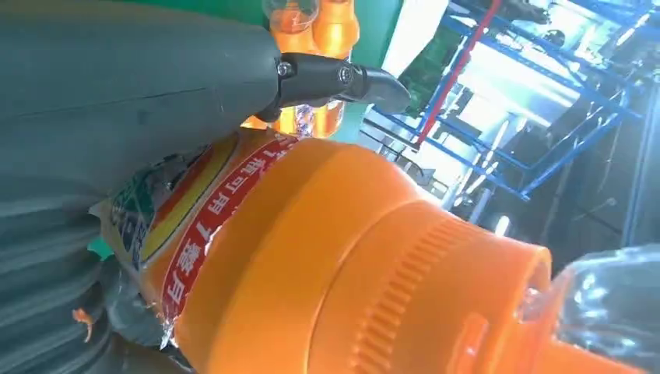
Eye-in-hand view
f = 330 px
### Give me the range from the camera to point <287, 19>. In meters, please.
Approximately 0.369 m.

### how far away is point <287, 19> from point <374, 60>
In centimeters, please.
About 54.5 cm.

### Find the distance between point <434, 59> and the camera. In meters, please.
2.487 m.

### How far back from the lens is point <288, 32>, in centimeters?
It's about 37.6 cm away.

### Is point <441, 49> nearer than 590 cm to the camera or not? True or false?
true

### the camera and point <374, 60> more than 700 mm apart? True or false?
true

